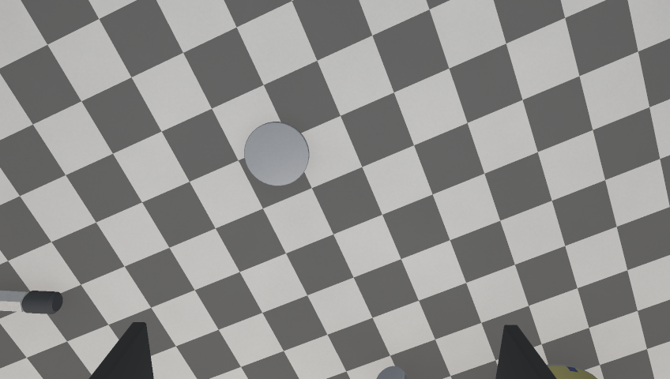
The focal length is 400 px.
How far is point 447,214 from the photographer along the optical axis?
0.463ft

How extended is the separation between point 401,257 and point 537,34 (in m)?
0.09

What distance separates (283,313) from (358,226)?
0.04 metres

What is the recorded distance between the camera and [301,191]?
138 millimetres

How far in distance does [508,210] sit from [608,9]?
69 millimetres

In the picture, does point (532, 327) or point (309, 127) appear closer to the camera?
point (309, 127)

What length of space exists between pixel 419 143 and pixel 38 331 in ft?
0.53

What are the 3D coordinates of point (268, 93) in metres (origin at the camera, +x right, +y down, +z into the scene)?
(-0.022, -0.031, 0.129)

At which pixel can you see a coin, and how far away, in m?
(276, 153), 0.132 m

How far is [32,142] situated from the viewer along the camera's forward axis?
0.13 metres

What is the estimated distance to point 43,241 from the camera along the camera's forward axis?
0.14 meters

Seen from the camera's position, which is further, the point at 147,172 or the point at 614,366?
the point at 614,366

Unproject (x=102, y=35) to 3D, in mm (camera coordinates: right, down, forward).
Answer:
(-72, -48, 124)

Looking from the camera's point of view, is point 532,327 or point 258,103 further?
point 532,327

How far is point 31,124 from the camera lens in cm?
13.1

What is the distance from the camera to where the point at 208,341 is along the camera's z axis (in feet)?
0.51

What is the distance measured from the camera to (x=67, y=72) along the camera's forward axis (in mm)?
127

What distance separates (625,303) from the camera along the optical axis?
0.15 m
